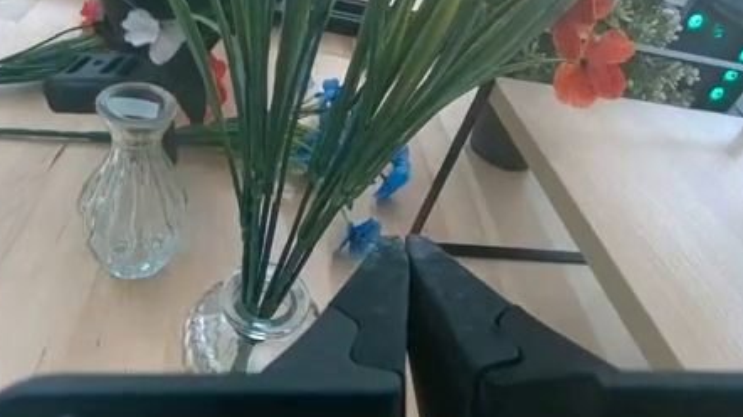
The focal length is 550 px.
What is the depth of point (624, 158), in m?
0.273
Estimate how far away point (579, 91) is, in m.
0.233
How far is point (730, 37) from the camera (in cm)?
298.3
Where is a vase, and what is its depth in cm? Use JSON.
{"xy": [133, 197], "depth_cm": 30.5}
